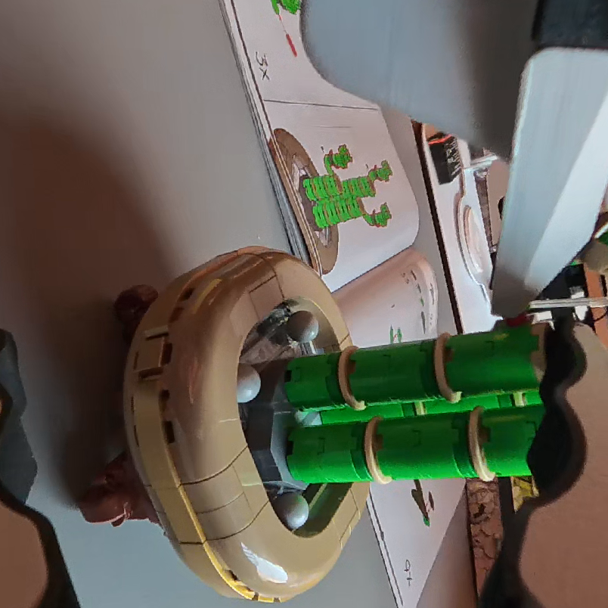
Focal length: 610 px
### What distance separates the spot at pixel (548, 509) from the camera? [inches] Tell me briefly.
Seen from the camera, the spot at pixel (548, 509) lies at a depth of 3.1 inches.

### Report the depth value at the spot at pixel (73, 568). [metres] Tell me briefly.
The distance from the camera to the spot at pixel (73, 568) is 0.156 metres.

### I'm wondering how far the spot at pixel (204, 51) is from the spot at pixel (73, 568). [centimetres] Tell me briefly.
Straight-line distance, the spot at pixel (73, 568) to the spot at pixel (204, 51): 20.7 centimetres.

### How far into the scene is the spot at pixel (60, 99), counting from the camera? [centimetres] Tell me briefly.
The spot at pixel (60, 99) sits 18.9 centimetres from the camera.

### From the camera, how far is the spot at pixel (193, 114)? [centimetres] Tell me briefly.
The estimated depth of the spot at pixel (193, 114) from the camera is 24.8 centimetres.

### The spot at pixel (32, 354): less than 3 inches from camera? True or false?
False.

